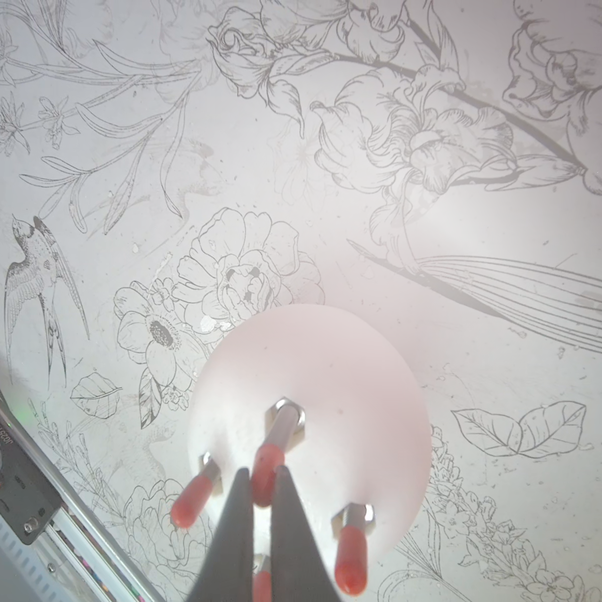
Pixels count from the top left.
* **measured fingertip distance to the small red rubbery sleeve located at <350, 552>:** 3.8 cm
